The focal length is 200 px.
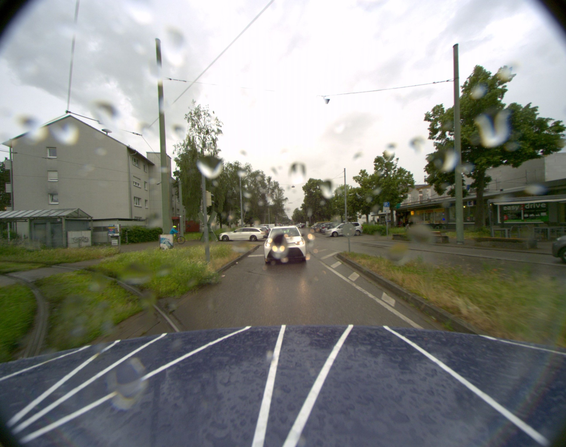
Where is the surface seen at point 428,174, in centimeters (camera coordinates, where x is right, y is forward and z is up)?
(1281, 1766, 459)

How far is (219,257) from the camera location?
9081 mm

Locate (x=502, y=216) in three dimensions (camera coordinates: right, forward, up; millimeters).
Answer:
(21167, 19252, 882)

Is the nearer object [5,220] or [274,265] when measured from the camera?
[274,265]

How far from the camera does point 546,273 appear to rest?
5958 mm

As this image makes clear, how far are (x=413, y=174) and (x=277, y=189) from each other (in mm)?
45676

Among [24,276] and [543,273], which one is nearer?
[543,273]

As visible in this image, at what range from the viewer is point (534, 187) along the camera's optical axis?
15468 mm

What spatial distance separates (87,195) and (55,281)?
933 inches

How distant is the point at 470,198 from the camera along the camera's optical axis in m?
21.2

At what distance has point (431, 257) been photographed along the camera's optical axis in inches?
362

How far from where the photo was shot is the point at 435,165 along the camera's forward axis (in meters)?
16.9

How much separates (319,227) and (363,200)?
32.3 ft

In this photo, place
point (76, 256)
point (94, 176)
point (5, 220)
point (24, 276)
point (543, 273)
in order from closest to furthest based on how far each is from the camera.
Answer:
point (543, 273), point (24, 276), point (76, 256), point (5, 220), point (94, 176)

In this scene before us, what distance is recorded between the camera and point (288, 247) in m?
7.63

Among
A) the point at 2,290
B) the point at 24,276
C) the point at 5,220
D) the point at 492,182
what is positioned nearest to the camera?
the point at 2,290

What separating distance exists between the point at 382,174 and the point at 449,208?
30.4 feet

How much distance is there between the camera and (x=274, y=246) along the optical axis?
7.76 metres

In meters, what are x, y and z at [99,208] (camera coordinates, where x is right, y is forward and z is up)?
(-21.93, 23.64, 2.07)

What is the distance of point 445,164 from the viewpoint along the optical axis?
14.6m

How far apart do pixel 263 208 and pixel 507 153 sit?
149 feet

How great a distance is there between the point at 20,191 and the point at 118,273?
2816 centimetres

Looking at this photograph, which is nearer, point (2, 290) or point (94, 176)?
point (2, 290)
